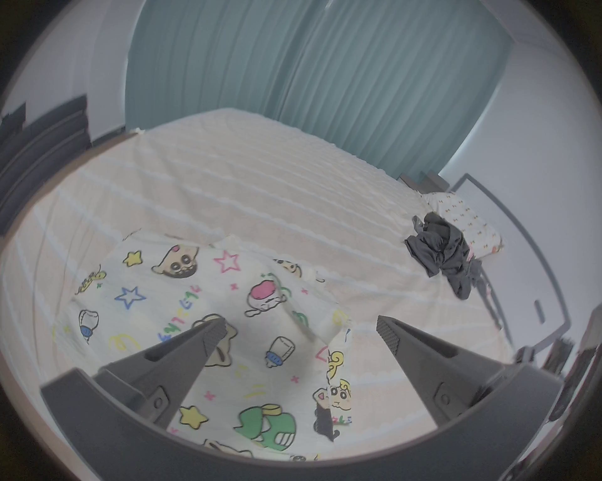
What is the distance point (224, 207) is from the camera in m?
0.27

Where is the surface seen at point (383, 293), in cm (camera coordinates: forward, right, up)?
(27.9, 15.9, -10.1)

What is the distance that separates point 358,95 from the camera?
37.27 inches

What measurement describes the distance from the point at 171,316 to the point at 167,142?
51.0 centimetres

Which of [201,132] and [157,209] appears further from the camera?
[201,132]

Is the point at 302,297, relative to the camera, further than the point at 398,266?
No

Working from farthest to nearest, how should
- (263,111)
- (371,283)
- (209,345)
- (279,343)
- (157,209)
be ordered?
1. (263,111)
2. (371,283)
3. (157,209)
4. (279,343)
5. (209,345)

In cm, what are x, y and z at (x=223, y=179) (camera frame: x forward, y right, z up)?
(31.8, -16.4, 13.1)

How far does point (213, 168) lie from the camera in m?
0.33

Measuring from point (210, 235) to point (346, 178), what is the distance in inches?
21.67

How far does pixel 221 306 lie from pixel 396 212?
662 mm

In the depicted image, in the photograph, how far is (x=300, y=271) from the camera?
0.649ft

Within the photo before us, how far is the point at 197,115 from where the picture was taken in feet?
1.90

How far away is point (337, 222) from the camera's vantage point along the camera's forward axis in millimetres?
372

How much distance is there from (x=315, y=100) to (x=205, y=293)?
143.5 cm

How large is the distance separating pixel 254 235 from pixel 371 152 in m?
1.48

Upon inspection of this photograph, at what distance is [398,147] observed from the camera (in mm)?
1217

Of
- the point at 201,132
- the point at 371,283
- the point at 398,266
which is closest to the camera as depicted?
the point at 371,283

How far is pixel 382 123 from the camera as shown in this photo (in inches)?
42.69

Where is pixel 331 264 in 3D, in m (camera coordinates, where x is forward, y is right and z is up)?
(0.277, 0.055, -0.042)

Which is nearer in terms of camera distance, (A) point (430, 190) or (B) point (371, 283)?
(B) point (371, 283)

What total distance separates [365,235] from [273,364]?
1.126ft

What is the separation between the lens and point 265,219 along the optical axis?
287 mm
